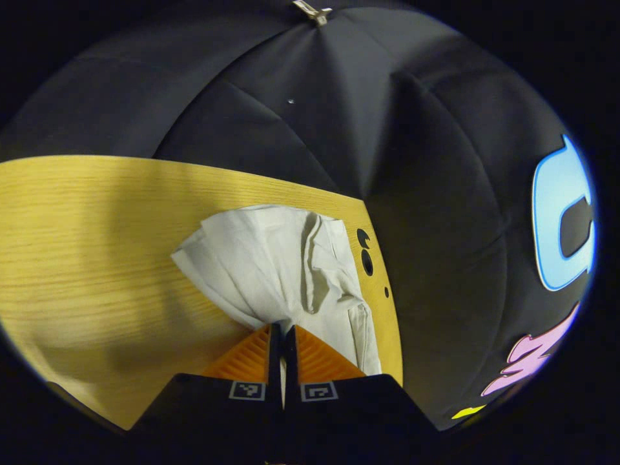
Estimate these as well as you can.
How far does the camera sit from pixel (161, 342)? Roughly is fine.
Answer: 77 millimeters
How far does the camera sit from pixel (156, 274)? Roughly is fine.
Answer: 91 millimeters
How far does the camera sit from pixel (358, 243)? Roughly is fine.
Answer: 373 millimeters
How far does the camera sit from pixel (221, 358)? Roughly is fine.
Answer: 80 millimeters
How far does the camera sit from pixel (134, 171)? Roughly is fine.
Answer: 89 millimeters
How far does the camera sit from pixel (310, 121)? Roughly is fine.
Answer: 425 millimeters
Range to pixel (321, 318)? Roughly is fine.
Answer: 184 millimeters
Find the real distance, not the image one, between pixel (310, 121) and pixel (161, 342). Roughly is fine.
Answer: 514 millimeters
